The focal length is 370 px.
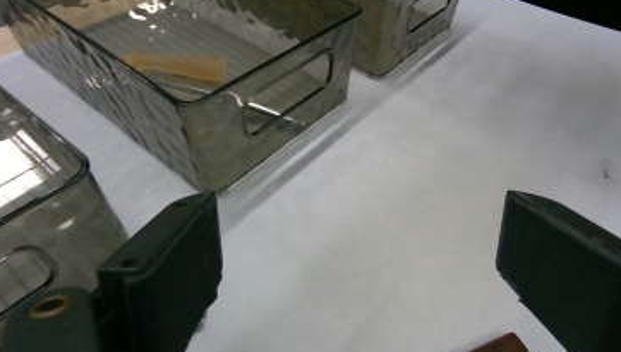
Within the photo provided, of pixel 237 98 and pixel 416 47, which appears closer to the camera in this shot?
pixel 237 98

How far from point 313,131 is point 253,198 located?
0.252 feet

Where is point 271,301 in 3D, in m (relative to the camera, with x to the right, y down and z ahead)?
(-0.021, 0.068, 0.200)

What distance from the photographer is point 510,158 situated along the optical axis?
0.277 meters

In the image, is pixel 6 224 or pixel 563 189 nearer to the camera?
pixel 6 224

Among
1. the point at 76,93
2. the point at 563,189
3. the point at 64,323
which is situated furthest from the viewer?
the point at 76,93

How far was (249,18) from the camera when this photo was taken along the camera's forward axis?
1.153ft

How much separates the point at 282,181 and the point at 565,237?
0.197 meters

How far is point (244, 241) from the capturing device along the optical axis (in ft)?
0.736

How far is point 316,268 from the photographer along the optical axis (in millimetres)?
213

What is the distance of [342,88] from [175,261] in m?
0.246

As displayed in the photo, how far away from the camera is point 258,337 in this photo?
0.187 meters

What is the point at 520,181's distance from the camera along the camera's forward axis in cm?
26.2

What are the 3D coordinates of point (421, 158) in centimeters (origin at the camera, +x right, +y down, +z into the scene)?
(8.3, -1.3, 27.4)

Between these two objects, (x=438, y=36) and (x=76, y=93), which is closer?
(x=76, y=93)

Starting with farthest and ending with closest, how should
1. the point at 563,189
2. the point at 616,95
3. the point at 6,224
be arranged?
the point at 616,95 > the point at 563,189 > the point at 6,224

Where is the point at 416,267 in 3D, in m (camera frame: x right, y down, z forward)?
(0.062, 0.054, 0.215)

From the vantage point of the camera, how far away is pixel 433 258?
0.219 m

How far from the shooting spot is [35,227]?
150 millimetres

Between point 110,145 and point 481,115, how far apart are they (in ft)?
0.956

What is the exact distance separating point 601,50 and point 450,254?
34.8 cm

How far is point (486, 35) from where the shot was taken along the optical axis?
40.2 cm
